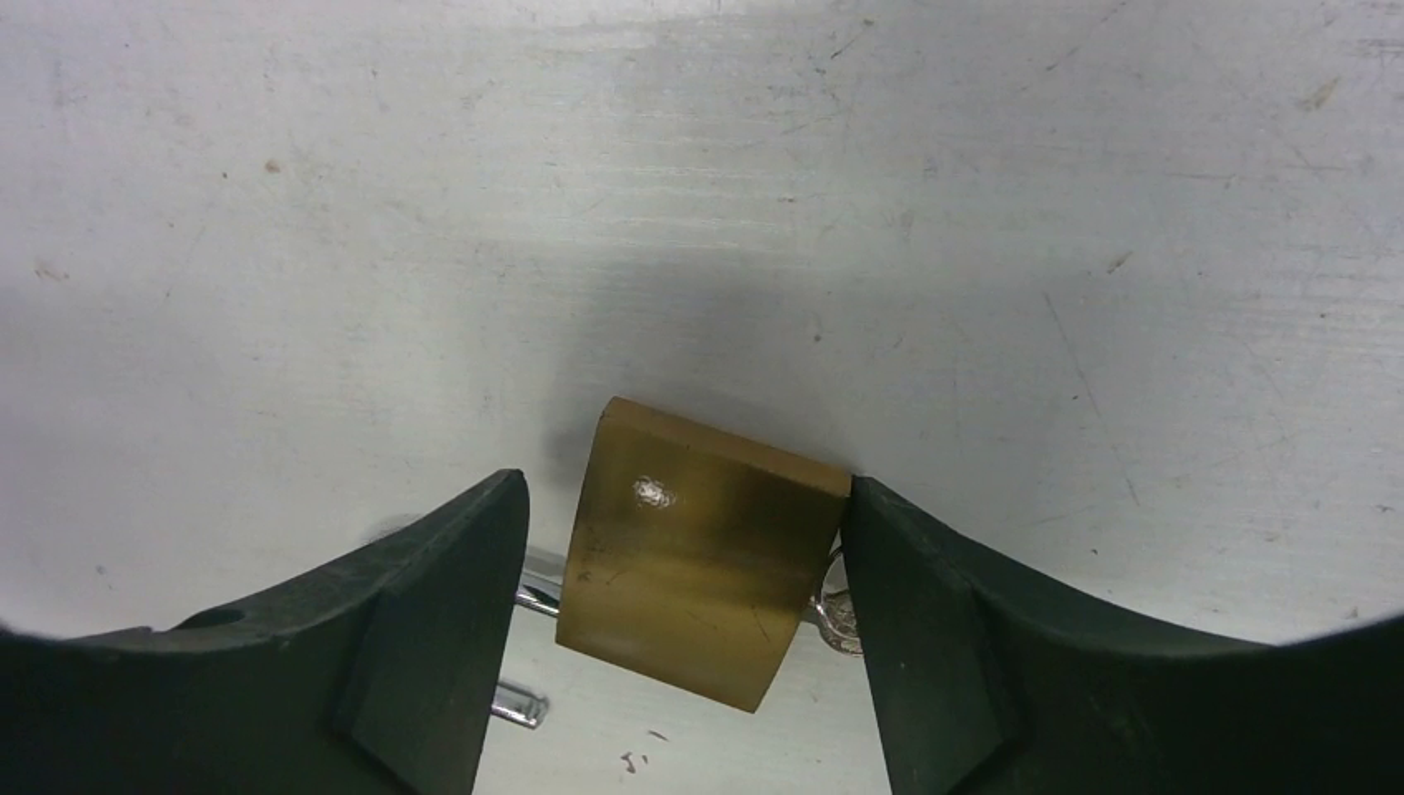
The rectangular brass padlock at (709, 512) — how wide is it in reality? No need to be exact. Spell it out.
Two inches.

